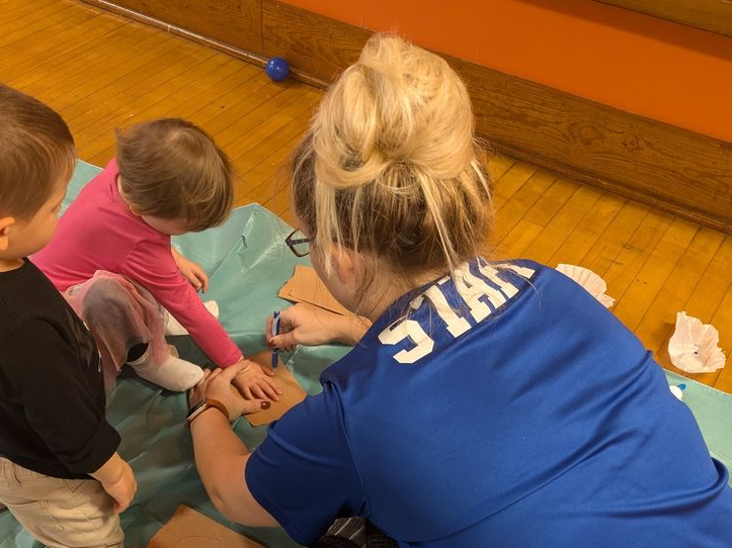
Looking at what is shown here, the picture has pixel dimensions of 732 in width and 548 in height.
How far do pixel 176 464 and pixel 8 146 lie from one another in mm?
813

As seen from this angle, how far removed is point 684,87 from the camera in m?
2.17

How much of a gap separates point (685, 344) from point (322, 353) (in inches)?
33.2

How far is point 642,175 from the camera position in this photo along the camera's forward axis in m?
2.36

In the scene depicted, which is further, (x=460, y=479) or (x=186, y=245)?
(x=186, y=245)

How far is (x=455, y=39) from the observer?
241 cm

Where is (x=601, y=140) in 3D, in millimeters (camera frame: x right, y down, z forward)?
(647, -370, 2352)

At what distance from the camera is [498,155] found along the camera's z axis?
8.29 ft

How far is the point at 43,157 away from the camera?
911 millimetres

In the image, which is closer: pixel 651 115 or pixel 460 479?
pixel 460 479

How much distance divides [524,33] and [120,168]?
4.47 feet

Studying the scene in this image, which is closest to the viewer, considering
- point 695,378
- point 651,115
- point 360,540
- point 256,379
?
point 360,540

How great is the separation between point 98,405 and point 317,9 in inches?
71.7

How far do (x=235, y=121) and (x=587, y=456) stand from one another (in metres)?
1.87

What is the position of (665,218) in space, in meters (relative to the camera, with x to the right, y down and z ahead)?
(0.82, -0.15, 2.35)

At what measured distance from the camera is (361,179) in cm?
84

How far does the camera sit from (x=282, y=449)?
3.28 feet

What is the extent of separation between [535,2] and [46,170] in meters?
1.66

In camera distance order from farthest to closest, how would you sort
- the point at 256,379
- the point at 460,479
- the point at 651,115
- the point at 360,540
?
the point at 651,115 → the point at 256,379 → the point at 360,540 → the point at 460,479

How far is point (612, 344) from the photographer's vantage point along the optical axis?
96 cm

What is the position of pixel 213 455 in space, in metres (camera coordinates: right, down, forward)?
(-0.26, 0.31, 1.32)

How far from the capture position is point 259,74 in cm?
274
